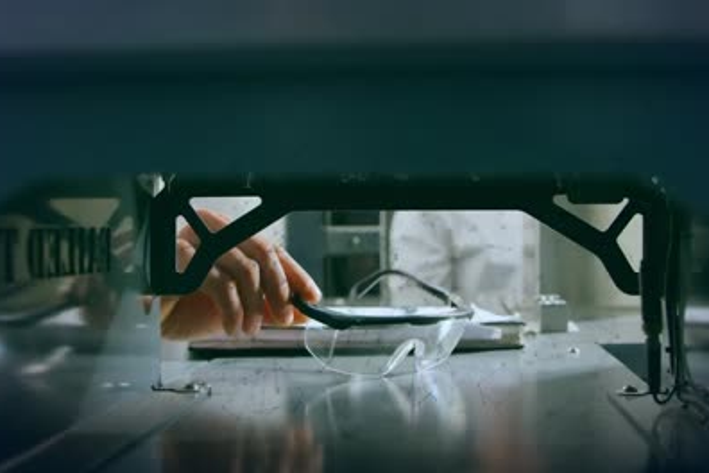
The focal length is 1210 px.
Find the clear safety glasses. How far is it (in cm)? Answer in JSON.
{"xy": [384, 332], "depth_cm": 111.0}
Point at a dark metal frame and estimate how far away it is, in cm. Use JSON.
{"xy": [425, 199], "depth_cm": 83.8}
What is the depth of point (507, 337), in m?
1.16
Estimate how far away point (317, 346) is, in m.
1.12
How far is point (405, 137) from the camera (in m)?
0.60
